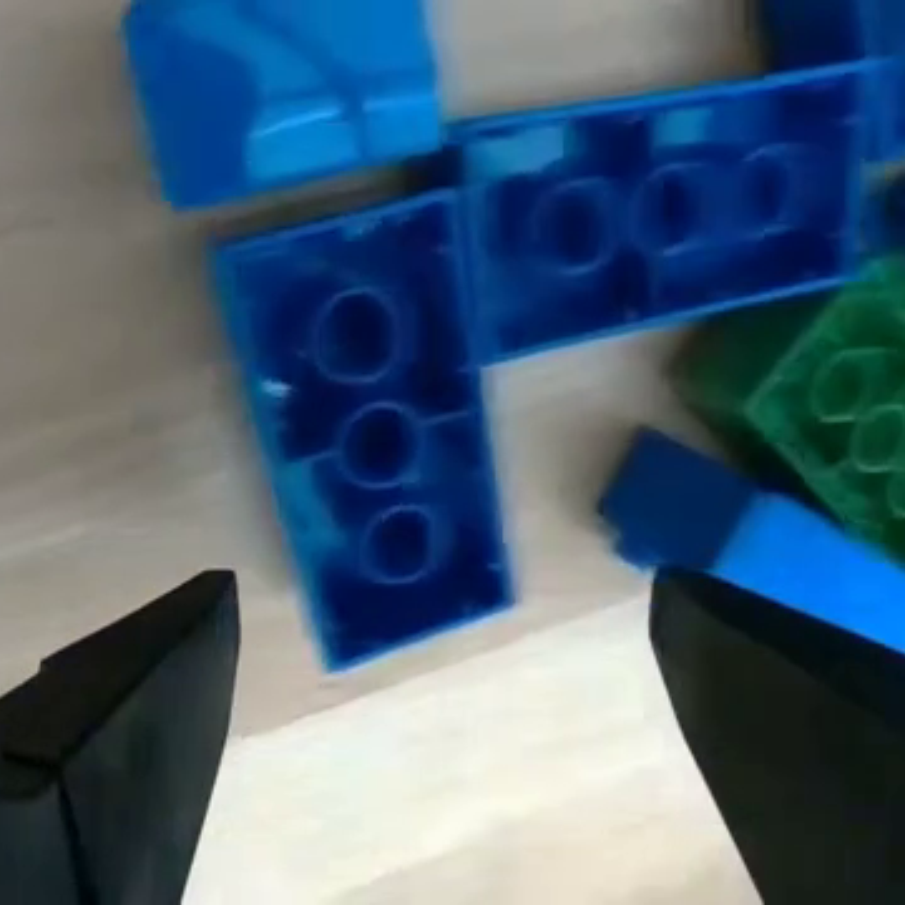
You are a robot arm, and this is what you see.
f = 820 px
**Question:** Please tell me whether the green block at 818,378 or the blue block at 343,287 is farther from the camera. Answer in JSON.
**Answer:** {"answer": "green block"}

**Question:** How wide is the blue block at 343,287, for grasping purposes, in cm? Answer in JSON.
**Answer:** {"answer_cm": 3.0}

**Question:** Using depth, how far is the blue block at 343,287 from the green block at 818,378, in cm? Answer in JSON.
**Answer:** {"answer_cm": 8.4}

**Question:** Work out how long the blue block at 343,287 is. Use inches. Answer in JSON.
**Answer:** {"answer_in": 2.4}

